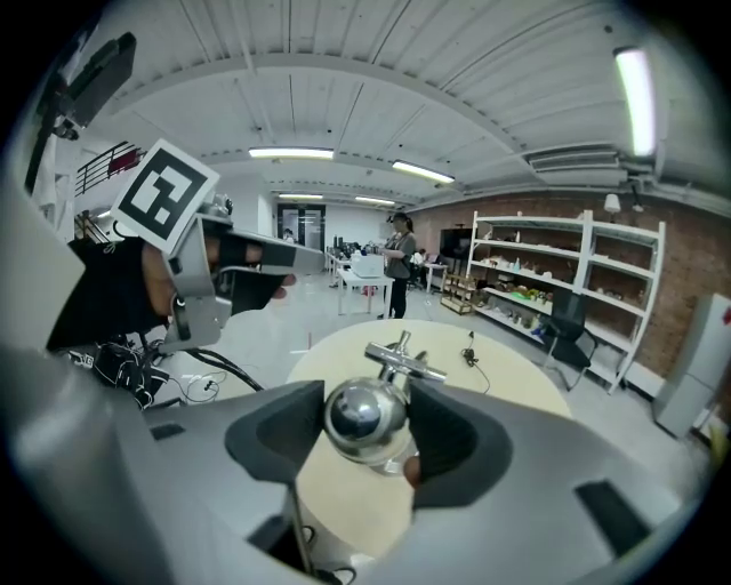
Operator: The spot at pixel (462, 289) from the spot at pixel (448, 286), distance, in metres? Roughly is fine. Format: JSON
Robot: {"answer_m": 0.4}
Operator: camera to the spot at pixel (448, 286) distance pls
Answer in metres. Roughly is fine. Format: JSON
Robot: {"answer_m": 3.5}
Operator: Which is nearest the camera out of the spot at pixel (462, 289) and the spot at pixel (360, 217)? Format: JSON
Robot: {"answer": "spot at pixel (462, 289)"}
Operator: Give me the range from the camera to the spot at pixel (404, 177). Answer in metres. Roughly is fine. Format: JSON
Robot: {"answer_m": 3.4}
